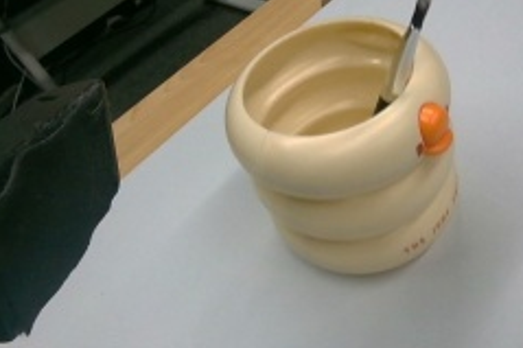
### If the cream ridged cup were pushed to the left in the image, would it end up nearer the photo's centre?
yes

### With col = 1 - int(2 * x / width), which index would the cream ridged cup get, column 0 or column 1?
column 0

